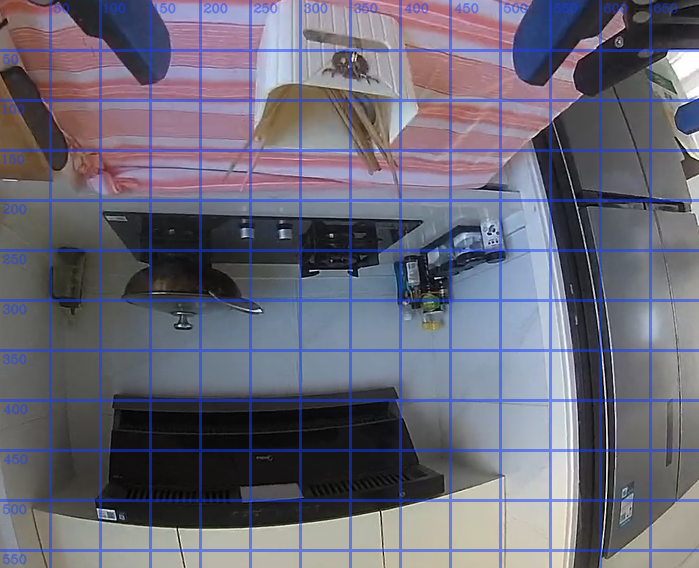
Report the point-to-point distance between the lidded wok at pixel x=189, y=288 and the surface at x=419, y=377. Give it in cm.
88.3
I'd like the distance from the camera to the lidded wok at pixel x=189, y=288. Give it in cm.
88.9
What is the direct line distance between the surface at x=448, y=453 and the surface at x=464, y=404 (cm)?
23.4
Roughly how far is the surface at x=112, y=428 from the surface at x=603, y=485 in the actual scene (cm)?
131.3
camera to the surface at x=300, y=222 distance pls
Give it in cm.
94.1
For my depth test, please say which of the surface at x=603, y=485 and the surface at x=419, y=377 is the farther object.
surface at x=419, y=377
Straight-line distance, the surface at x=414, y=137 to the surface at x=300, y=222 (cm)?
35.7
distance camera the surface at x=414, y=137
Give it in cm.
69.3
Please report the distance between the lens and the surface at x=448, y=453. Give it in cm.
137.1
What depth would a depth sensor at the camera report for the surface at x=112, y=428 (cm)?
101.4
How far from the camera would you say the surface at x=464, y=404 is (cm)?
128.2
